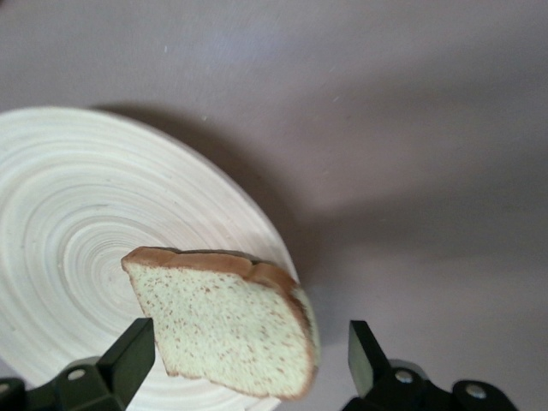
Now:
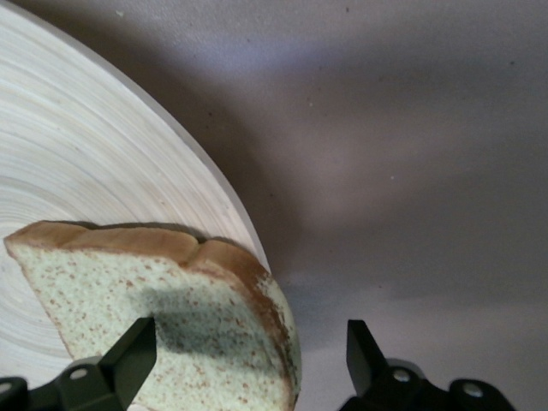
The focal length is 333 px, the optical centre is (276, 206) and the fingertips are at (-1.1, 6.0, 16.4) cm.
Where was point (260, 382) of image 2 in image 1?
[292, 356]
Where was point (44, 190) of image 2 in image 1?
[146, 226]
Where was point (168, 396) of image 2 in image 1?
[226, 370]
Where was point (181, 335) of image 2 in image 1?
[240, 324]
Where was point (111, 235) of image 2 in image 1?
[195, 258]
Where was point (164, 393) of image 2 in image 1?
[224, 368]
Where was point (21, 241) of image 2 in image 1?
[134, 261]
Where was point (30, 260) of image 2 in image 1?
[138, 274]
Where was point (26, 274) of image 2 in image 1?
[132, 283]
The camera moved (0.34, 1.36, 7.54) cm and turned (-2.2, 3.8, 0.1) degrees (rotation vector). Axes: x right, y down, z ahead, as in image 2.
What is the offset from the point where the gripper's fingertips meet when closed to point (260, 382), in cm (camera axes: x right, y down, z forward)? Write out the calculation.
Same point in image 1: (292, 356)
Lens distortion: small
With the camera's turn undone = (292, 356) rotated by (2.2, -3.8, -0.1) degrees = (270, 341)
Disparity in y = 341 - 382 = -41 px
Pixels from centre = 341 - 206 = 135 px
Depth = (focal length * move down - pixels from centre * move ahead) / disparity = (333 * 1.36 - 135 * 7.54) / (-41) = (452.88 - 1017.9) / (-41) = -565.02 / (-41) = 13.8 cm
Right of the camera = (x - centre x) * depth / focal length = (260 - 276) * 13.8 / 333 = -0.7 cm
Down from the camera = (y - centre y) * depth / focal length = (382 - 206) * 13.8 / 333 = 7.3 cm
Offset = (right, down, depth) - fingertips = (-0.7, 7.3, 13.8) - (-1.1, 6.0, 16.4) = (0.4, 1.3, -2.6) cm
Between the fingers? maybe
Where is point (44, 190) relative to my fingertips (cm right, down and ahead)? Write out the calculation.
Same point in image 1: (146, 226)
Lens distortion: small
With the camera's turn undone = (146, 226) rotated by (2.2, -3.8, -0.1) degrees = (120, 214)
Disparity in x = 120 - 44 = 76 px
Pixels from centre = 120 - 276 = -156 px
Depth = (focal length * move right - pixels from centre * move ahead) / disparity = (333 * 0.34 - (-156) * 7.54) / 76 = (113.22 - (-1176.24)) / 76 = 1289.46 / 76 = 17.0 cm
Right of the camera ~ -12.0 cm
Down from the camera ~ -0.8 cm
Offset = (right, down, depth) - fingertips = (-12.0, -0.8, 17.0) - (-1.1, 6.0, 16.4) = (-10.9, -6.8, 0.6) cm
Between the fingers? no
